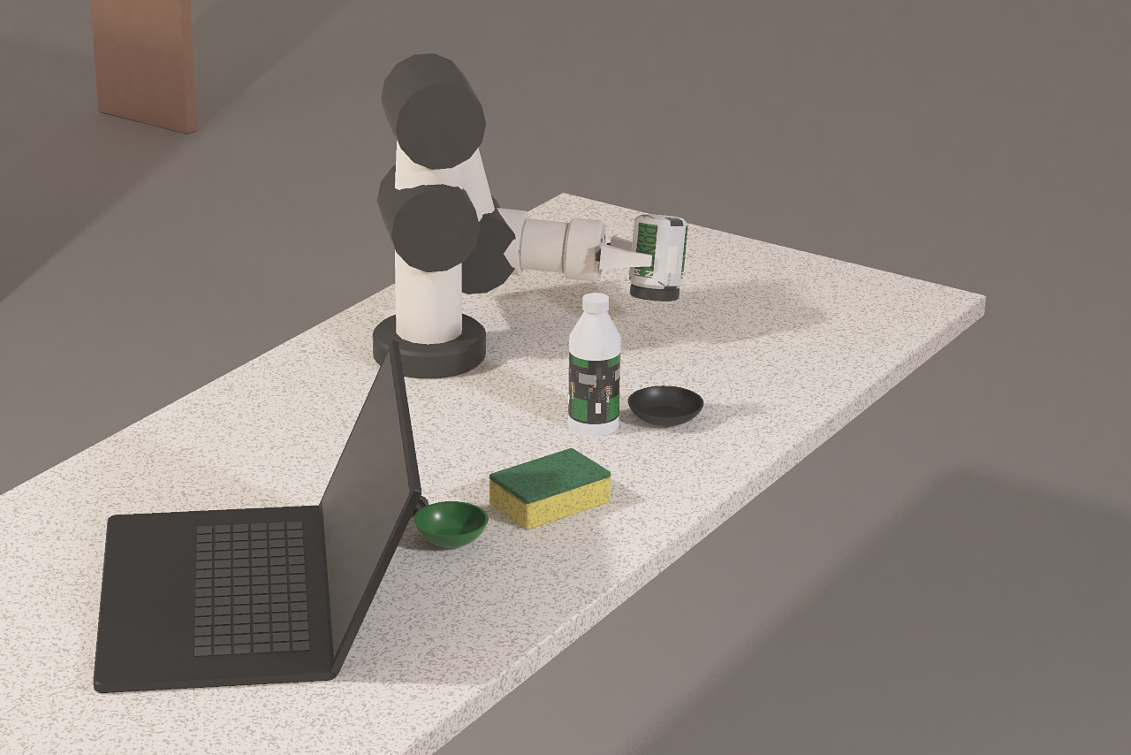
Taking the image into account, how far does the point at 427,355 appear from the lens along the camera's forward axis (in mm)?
2984

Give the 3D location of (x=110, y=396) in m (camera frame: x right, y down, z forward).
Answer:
(-0.834, 0.035, 4.534)

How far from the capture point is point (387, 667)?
94.62 inches

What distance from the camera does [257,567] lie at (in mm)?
2553

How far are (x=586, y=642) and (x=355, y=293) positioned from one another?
1416mm

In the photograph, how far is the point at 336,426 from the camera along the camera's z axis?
2879 mm

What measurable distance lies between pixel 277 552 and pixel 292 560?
2.5 cm

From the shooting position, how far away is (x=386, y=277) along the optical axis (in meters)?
5.060

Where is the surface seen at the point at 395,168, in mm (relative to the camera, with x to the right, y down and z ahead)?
(-206, -254, 2998)

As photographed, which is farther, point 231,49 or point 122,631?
point 231,49

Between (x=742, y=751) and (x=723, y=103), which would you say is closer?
(x=742, y=751)

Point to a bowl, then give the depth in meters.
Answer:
(665, 405), 2.931 meters

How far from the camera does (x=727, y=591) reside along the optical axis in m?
3.918

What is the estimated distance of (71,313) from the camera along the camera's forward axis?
4.874 m

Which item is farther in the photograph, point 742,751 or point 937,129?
point 937,129

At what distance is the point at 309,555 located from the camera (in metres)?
2.577

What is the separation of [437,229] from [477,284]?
15.5cm

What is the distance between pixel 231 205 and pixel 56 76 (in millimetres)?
1035
